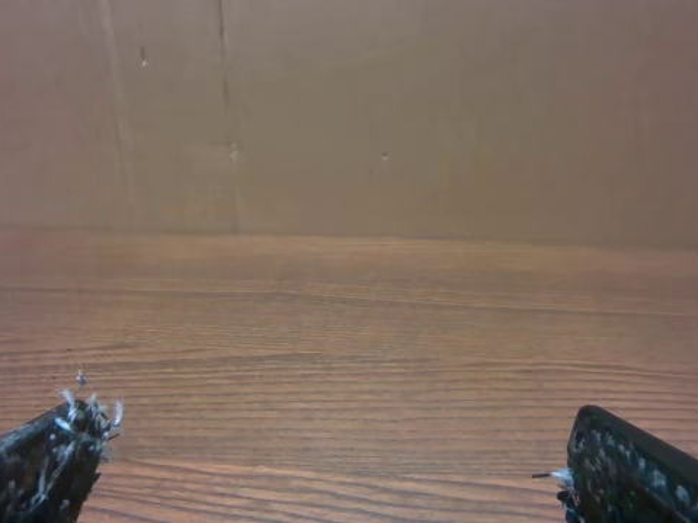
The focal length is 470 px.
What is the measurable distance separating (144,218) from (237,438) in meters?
0.421

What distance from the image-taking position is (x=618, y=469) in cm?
8.0

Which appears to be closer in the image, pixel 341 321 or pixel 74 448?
pixel 74 448

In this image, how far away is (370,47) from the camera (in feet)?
1.758

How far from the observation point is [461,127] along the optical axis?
56.9 centimetres

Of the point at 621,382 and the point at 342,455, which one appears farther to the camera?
the point at 621,382

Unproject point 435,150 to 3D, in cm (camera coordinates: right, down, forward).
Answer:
(10.6, -13.7, 58.2)

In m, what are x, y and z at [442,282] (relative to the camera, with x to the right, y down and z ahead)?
(0.102, 0.023, 0.518)

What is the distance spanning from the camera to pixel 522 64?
1.757 ft

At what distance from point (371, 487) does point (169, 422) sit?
5.93 inches

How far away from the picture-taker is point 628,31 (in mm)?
516

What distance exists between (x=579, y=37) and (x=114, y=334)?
573mm

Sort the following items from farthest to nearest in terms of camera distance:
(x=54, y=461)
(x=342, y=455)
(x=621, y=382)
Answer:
1. (x=621, y=382)
2. (x=342, y=455)
3. (x=54, y=461)

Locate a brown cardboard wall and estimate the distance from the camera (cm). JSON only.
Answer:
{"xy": [346, 118], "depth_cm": 57.2}

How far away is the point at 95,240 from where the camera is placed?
615 millimetres

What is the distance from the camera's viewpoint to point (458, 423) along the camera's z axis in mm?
336

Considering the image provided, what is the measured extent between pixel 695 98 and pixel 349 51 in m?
0.400

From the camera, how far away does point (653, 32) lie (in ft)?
1.688
